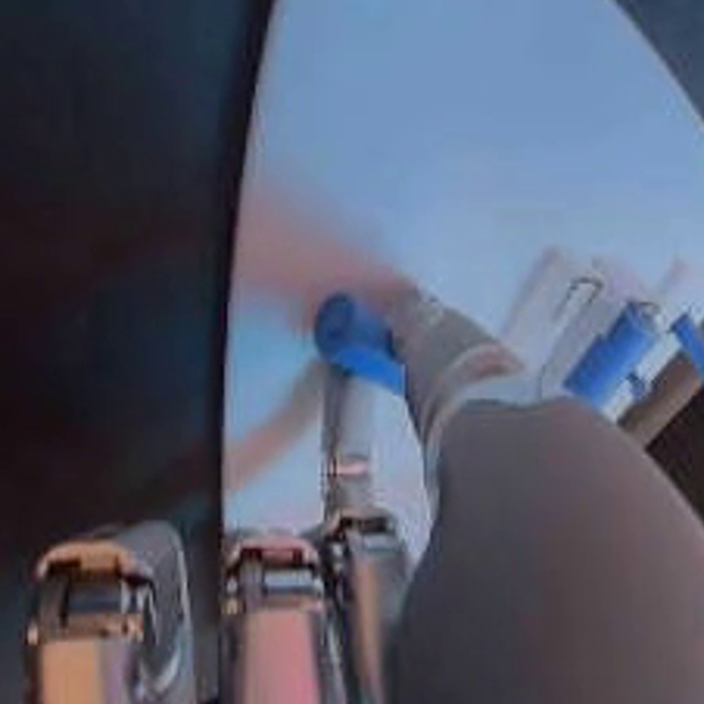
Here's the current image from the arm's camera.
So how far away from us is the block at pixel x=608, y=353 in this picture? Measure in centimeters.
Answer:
16.2 centimetres
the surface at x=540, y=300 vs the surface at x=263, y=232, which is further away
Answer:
the surface at x=540, y=300
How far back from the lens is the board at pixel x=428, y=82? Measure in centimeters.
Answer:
8.7 centimetres
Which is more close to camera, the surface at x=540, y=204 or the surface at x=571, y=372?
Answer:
the surface at x=540, y=204
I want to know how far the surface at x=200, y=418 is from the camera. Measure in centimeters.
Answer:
12.0 centimetres
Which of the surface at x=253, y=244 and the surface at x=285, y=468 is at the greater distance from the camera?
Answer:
the surface at x=285, y=468
